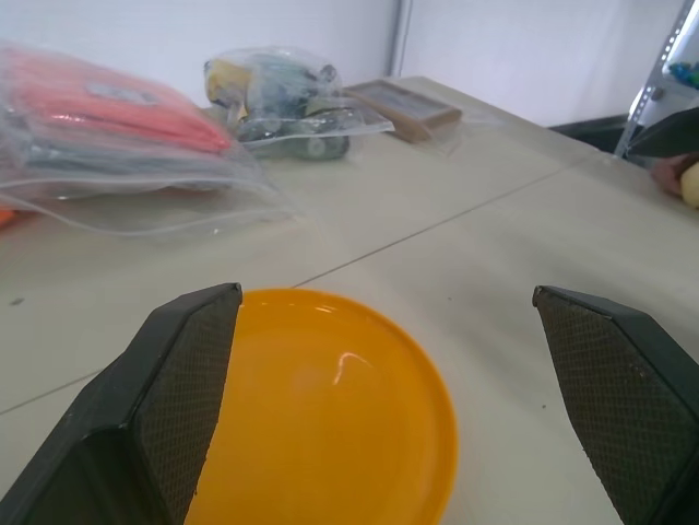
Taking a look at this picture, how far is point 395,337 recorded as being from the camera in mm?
291

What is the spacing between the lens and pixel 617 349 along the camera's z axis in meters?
0.07

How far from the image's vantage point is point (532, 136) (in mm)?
670

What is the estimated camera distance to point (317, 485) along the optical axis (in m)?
0.22

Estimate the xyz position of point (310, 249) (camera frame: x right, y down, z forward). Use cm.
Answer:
(-3.6, -1.4, 38.4)

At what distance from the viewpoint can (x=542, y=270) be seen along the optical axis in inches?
15.57

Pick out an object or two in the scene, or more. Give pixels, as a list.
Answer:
- pale yellow fruit [690, 184]

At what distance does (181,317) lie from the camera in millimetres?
75

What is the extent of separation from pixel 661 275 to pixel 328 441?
365 millimetres

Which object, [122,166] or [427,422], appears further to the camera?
[122,166]

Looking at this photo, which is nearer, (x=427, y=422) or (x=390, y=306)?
(x=427, y=422)

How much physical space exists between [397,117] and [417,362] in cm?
41.0

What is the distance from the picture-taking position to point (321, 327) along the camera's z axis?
303 mm

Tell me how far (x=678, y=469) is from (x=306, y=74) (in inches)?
23.09

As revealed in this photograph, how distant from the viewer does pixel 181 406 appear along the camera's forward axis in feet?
0.23

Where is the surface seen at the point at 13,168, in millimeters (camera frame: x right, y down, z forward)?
(-219, -63, 275)

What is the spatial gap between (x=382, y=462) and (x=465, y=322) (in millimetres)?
136

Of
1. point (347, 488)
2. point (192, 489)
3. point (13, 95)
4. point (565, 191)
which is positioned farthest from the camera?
point (565, 191)
